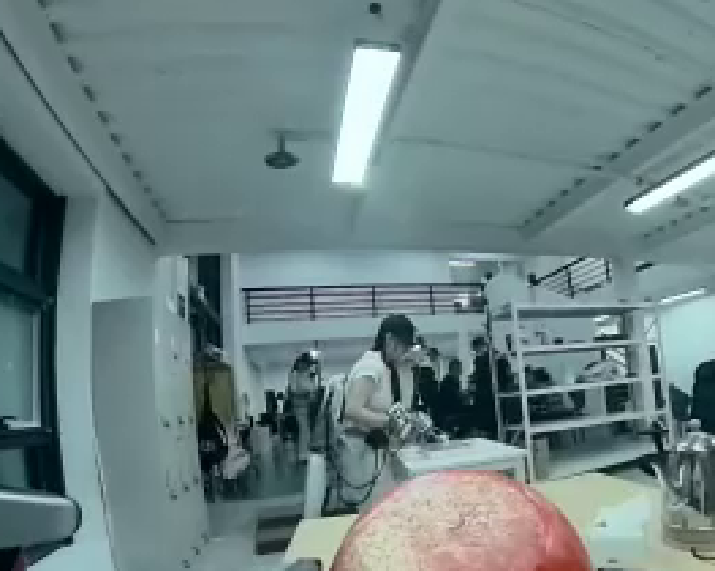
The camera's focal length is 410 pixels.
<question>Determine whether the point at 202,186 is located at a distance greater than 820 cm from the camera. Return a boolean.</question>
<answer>False</answer>
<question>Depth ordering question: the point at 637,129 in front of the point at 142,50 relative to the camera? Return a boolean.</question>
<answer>False</answer>
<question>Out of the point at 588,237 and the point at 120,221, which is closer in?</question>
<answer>The point at 120,221 is the nearer one.</answer>
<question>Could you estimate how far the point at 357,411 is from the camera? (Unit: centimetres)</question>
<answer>About 202 cm.</answer>
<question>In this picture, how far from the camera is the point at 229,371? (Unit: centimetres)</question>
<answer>406 cm from the camera.</answer>
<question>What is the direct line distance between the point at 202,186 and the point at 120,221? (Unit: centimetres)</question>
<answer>The distance is about 67 cm.</answer>
